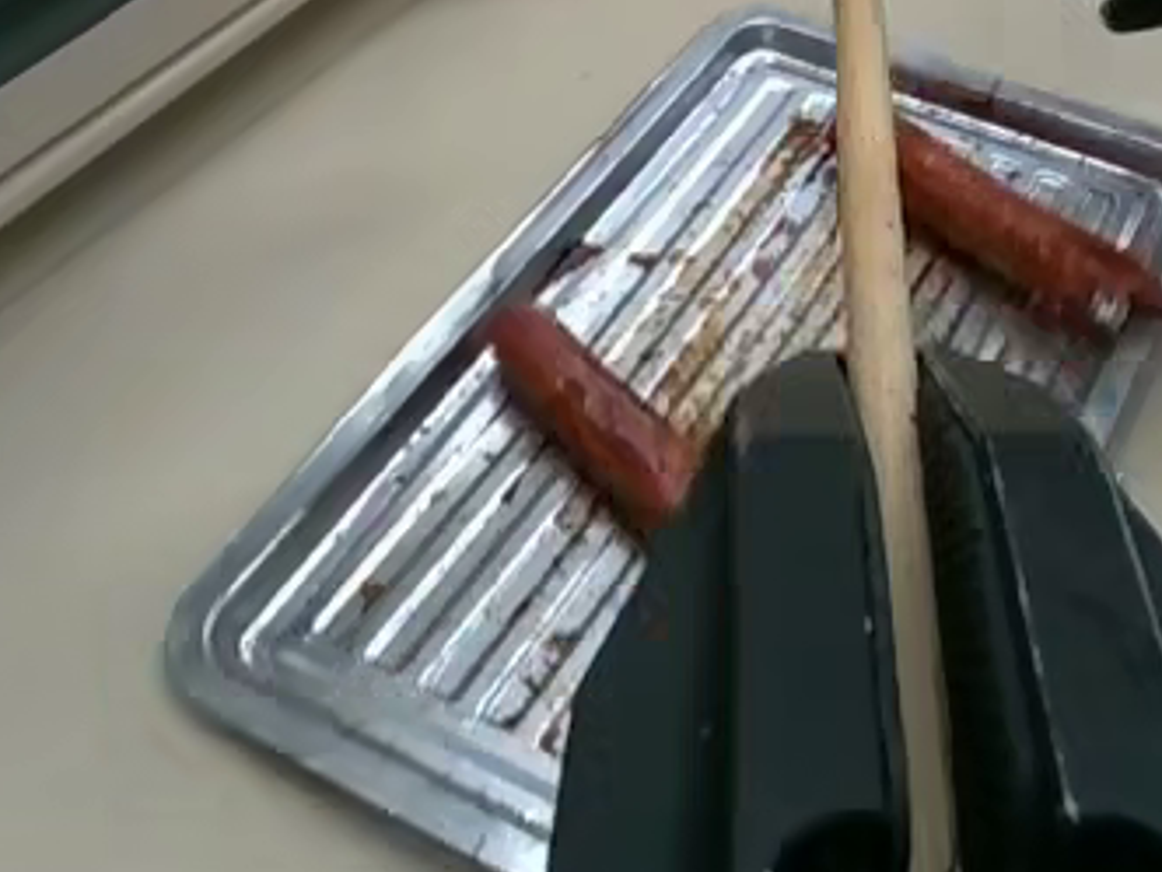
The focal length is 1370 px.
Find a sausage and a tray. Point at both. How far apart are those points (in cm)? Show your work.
Sausage: pixel (635, 460), depth ≈ 25.2 cm
Tray: pixel (404, 621), depth ≈ 23.6 cm
Gap in the image plane ≈ 4.7 cm
Depth gap = 25.2 - 23.6 = 1.6 cm
Straight-line distance = √(gap in the image plane² + depth gap²) = √(4.7² + 1.6²) = 5.0 cm
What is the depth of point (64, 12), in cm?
27.8
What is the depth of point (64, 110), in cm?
27.6
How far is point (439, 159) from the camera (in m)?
0.333
